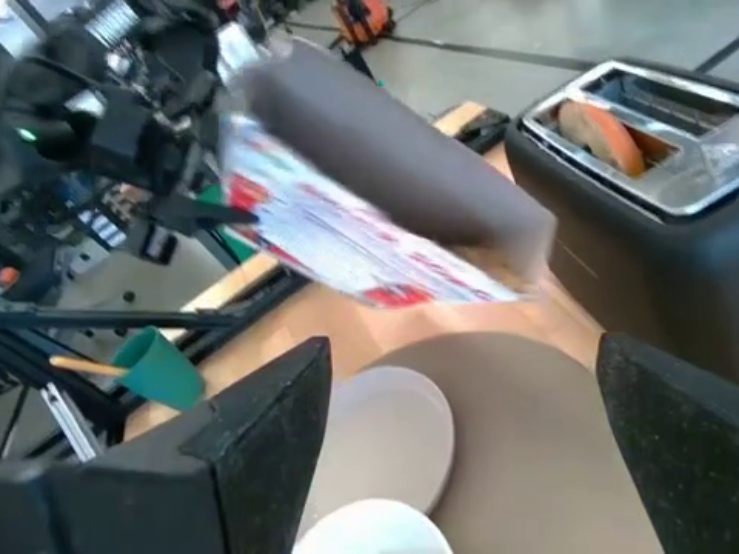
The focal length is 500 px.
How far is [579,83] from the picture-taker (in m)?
0.40

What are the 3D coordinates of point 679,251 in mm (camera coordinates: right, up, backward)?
(167, 14, -253)

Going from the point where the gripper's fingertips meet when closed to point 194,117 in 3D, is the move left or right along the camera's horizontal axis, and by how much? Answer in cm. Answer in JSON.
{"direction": "left", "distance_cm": 17.4}

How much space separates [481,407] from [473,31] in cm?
389.0

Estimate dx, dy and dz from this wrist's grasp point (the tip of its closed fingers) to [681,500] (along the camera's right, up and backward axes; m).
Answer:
(0.028, -0.017, 0.034)

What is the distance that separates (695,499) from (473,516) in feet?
1.14

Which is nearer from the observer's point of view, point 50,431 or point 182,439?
point 182,439

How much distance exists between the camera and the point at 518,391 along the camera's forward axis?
0.44m

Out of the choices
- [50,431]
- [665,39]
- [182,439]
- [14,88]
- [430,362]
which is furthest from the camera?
[665,39]

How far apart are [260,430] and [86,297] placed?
4.02 metres

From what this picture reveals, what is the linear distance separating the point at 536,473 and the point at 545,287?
0.648ft

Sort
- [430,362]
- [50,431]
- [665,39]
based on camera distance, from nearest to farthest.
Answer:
[430,362] → [50,431] → [665,39]

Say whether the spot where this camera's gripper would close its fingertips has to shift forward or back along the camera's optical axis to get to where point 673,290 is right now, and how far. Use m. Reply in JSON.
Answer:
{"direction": "forward", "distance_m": 0.164}

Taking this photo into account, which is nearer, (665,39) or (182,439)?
(182,439)

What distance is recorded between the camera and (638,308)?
0.32m

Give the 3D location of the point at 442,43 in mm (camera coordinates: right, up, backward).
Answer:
(594, 1874, -3955)

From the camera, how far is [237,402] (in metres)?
0.07

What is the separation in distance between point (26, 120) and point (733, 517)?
0.49 metres

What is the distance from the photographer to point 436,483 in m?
0.41

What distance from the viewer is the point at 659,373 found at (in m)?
0.08

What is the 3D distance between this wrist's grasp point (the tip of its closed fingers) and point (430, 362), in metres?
0.42

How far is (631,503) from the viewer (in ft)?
1.07

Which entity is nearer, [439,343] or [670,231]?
[670,231]

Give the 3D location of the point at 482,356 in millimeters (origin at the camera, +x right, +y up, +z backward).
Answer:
(113, -78, -486)

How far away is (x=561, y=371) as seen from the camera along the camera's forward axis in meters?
0.42

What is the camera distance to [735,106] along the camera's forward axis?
0.918 ft

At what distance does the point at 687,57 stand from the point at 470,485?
2.42 meters
